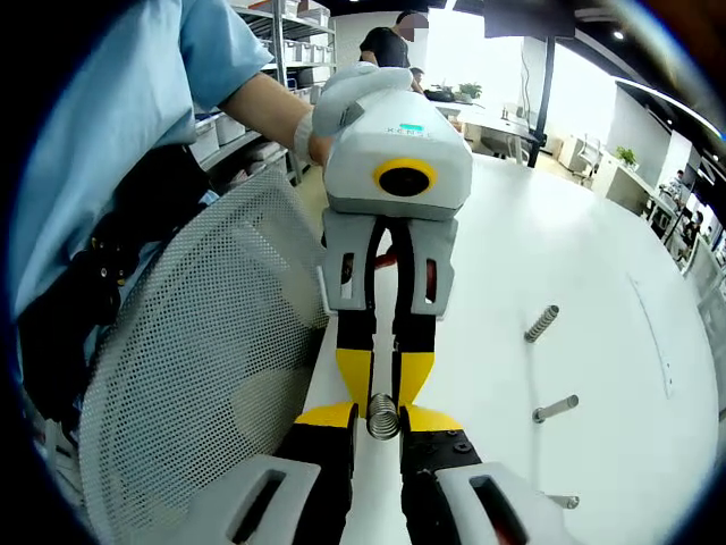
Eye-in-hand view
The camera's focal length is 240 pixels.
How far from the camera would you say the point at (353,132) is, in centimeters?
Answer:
Close to 8.1 centimeters.
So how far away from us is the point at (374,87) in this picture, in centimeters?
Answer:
Looks like 8.4 centimeters.
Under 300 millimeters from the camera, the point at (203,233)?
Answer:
Yes.
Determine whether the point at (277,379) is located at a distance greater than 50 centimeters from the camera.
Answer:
No.
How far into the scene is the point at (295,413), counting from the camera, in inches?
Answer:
Estimated at 9.4 inches.
